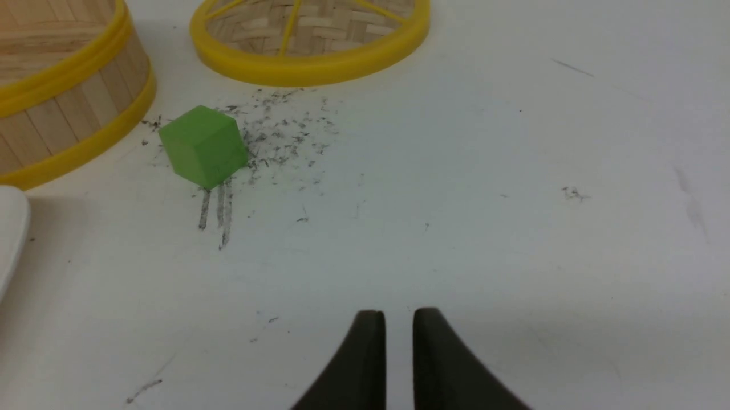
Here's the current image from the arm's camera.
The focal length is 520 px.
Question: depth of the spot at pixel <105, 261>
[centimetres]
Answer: 29.1

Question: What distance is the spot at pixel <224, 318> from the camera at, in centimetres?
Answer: 25.8

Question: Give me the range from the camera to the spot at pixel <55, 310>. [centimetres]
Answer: 26.7

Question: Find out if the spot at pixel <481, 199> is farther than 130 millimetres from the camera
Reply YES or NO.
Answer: YES

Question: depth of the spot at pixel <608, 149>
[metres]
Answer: 0.337

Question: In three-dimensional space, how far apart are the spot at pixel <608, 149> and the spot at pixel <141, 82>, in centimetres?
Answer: 33.8

